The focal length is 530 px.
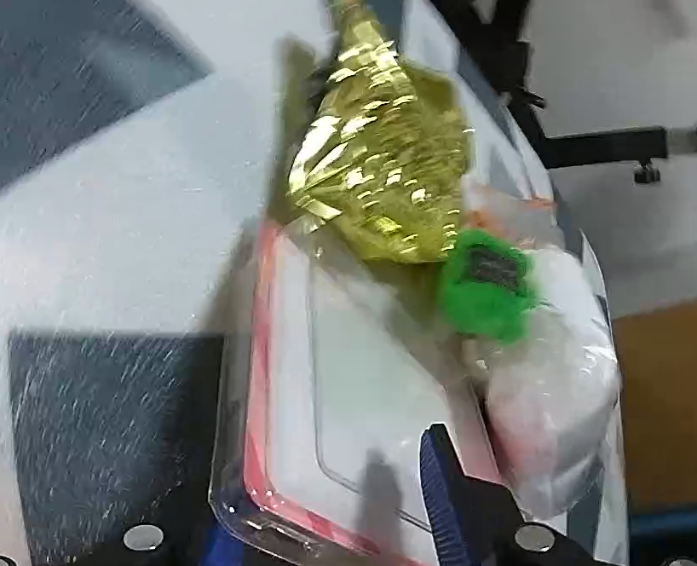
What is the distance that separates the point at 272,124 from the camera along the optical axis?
19.1cm

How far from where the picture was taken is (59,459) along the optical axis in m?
0.10

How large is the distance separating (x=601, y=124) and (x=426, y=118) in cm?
107.9

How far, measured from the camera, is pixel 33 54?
4.66 inches

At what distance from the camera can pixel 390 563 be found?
11.0 cm

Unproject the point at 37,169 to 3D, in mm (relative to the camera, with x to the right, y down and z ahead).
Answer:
(-79, -30, 114)

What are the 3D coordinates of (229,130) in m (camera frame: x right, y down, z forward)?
(-0.041, -0.053, 0.172)

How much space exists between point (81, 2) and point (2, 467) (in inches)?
5.40

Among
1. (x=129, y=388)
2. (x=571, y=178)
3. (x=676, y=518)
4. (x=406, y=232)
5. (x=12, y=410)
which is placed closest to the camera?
(x=12, y=410)

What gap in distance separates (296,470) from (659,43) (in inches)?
50.17

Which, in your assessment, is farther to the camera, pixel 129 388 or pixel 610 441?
pixel 610 441

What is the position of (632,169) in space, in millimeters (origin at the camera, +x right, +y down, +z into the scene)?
(662, -270, 1076)

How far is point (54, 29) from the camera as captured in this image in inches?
4.91

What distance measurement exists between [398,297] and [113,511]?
5.02 inches

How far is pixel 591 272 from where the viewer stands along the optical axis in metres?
0.57

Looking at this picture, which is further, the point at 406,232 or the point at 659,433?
the point at 659,433

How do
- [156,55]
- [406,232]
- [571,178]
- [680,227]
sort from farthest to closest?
[571,178], [680,227], [406,232], [156,55]

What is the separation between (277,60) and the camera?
0.20 metres

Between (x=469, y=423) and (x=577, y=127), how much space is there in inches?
44.54

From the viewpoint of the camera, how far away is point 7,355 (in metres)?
0.10

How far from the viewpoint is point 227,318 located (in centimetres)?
15.2

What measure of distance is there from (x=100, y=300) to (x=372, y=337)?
86mm

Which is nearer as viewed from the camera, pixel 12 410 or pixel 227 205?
pixel 12 410
